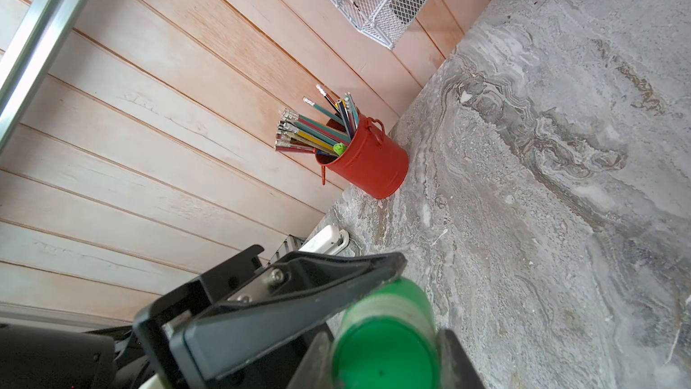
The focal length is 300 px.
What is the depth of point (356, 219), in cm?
52.1
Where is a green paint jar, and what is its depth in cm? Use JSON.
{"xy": [386, 375], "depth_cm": 7.9}
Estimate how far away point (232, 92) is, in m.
0.49
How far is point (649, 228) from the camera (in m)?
0.25
